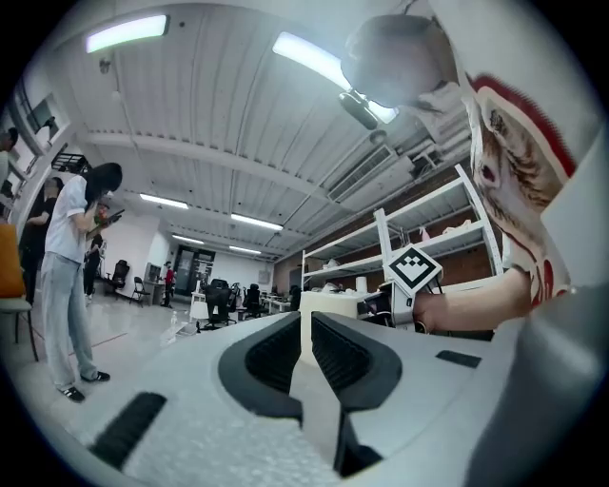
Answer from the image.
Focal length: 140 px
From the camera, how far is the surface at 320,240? around 4.14 m
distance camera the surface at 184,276 around 4.62 m
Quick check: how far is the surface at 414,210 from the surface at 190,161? around 3.46 m
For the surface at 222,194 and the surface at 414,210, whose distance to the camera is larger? the surface at 222,194
